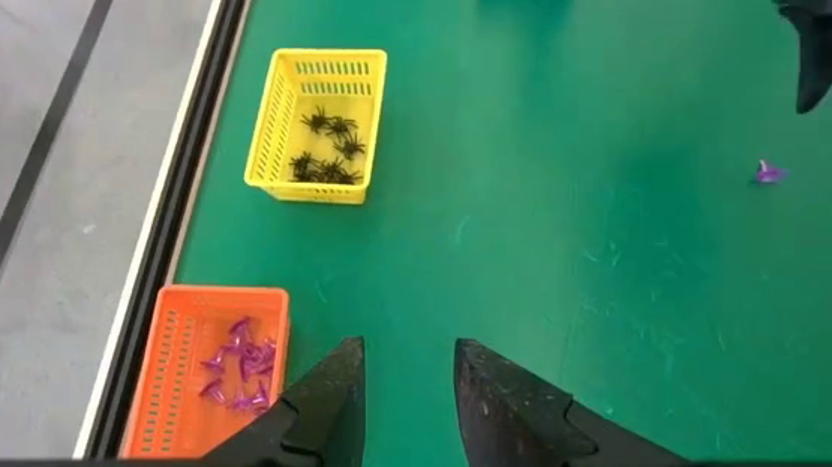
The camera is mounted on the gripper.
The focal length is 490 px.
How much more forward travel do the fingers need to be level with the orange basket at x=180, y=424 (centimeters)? Around 25.3 cm
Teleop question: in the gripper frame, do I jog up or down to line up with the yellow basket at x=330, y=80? Up
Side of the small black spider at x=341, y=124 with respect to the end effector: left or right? Left
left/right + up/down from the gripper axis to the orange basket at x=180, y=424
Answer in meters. 0.173 m left; 0.209 m down
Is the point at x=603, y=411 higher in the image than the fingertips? No
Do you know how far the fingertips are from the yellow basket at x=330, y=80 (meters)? Around 0.449 m
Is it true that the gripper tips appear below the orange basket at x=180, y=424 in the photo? No
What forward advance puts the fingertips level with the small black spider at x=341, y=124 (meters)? Around 0.428 m
